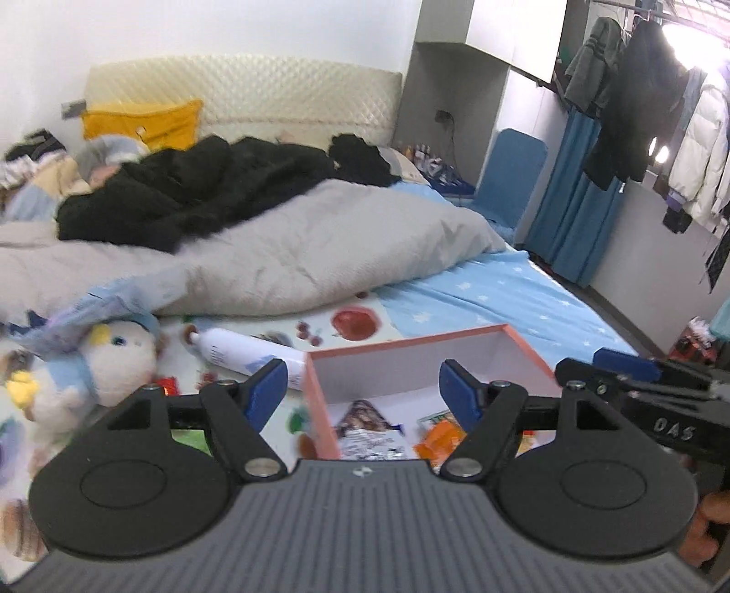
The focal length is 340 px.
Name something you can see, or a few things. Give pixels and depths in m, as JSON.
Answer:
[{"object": "plush toy", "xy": [105, 361], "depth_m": 0.347}, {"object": "orange-rimmed white box", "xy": [411, 344], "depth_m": 0.472}, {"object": "dark brown-and-silver packet", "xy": [365, 420], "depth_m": 0.424}, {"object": "white spray bottle", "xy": [247, 354], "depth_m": 0.476}, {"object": "grey duvet", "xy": [297, 256], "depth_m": 0.683}]

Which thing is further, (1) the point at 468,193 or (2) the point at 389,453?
(1) the point at 468,193

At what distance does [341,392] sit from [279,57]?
68.82 inches

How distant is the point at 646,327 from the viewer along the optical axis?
1.727m

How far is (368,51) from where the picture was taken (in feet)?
5.500

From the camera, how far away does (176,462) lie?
0.055 m

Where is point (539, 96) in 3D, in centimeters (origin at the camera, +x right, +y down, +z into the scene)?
(109.9, -119.7, 170.4)

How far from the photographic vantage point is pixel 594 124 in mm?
1738

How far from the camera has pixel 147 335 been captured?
0.433 meters

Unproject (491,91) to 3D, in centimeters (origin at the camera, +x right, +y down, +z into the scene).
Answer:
(74.3, -115.0, 168.1)

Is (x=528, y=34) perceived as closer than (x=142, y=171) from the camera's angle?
No

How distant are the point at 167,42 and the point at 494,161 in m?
1.964

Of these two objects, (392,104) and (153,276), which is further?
(392,104)

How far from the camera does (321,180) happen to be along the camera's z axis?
907 millimetres

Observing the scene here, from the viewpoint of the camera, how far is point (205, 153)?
760 mm

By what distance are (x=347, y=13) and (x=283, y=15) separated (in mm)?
375

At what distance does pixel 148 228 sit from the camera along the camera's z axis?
596 mm

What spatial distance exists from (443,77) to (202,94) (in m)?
1.453
